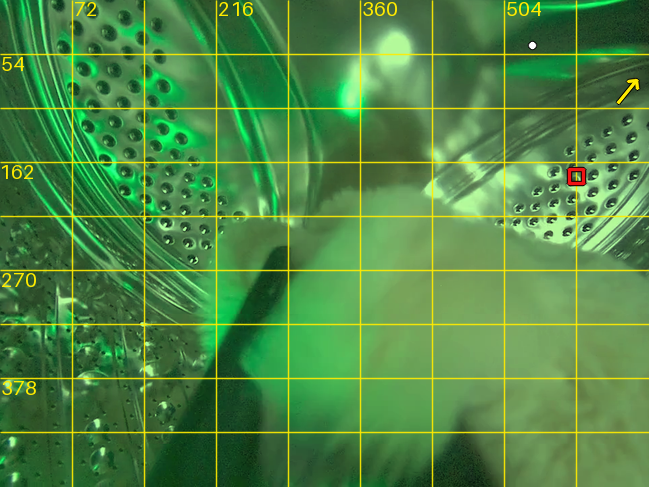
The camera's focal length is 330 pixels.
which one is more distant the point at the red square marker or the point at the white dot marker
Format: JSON {"value": "point at the red square marker"}
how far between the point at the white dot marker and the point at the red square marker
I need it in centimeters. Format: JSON {"value_cm": 11.8}
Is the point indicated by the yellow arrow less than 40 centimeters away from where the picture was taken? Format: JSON {"value": true}
